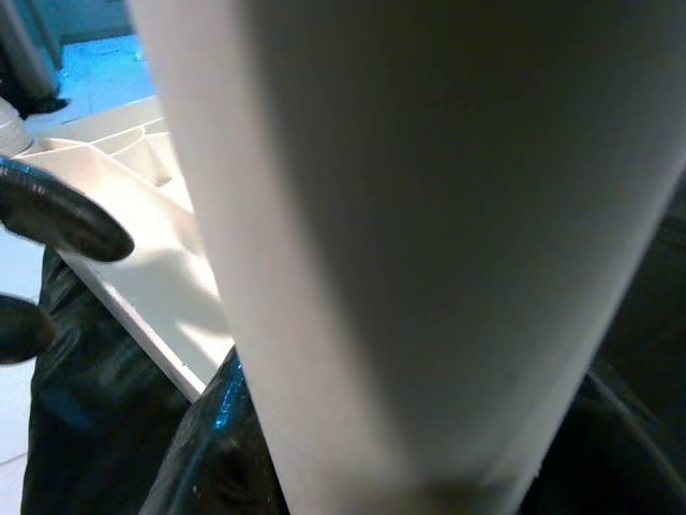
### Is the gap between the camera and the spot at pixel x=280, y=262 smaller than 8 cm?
Yes

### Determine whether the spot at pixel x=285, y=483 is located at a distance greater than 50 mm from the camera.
Yes

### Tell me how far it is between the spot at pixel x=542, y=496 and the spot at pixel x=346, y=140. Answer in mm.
About 57 mm

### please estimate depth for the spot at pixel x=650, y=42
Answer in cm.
About 4.0 cm

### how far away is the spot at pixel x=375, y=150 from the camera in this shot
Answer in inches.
About 1.7 in

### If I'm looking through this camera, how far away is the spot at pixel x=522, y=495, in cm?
About 6.2 cm

